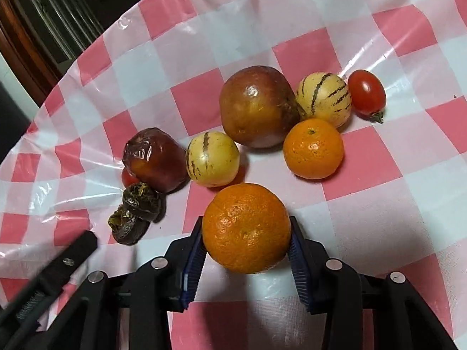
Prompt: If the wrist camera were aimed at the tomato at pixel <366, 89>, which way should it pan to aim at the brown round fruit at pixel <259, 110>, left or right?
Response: left

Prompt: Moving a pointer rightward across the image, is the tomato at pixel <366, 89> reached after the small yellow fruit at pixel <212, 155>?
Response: yes

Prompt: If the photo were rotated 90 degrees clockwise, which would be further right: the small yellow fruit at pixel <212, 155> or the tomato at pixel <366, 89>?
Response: the tomato

